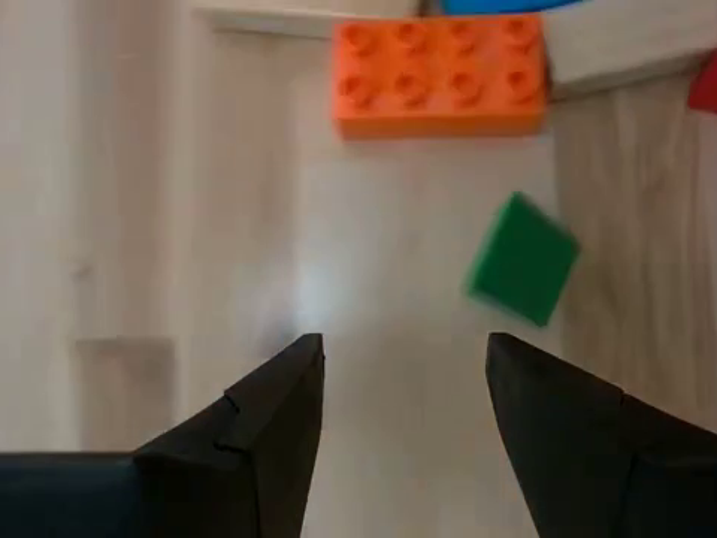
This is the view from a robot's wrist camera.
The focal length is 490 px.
| viewer distance to the spot at (151, 202) | 17.3 centimeters |
| the spot at (73, 332) z-depth | 17.2 centimeters |
| farther object (the green block located at (522, 257) | the spot at (26, 159)) | the spot at (26, 159) |
